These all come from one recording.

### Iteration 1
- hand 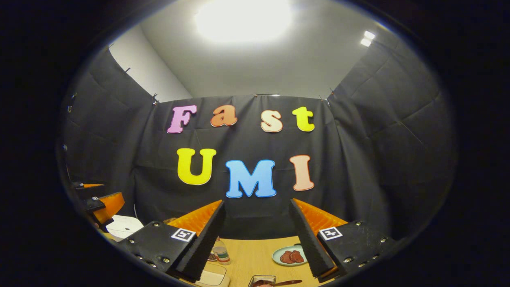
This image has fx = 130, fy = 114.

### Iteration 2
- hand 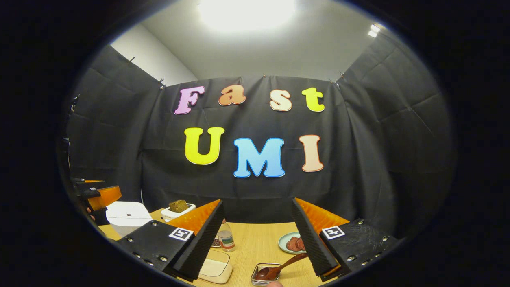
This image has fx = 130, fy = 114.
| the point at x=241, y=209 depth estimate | 78 cm |
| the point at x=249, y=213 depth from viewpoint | 77 cm |
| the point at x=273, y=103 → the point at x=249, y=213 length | 96 cm |
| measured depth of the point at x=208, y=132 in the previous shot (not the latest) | 102 cm |
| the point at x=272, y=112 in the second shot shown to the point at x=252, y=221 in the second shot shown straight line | 92 cm |
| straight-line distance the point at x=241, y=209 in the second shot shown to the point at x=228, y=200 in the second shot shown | 11 cm |
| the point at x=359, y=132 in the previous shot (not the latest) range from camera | 73 cm |
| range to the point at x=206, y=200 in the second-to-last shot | 80 cm |
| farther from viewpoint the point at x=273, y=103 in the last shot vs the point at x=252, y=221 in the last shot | the point at x=273, y=103 in the last shot |
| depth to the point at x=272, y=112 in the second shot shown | 98 cm |
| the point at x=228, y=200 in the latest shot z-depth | 81 cm |
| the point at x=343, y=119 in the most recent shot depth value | 85 cm |
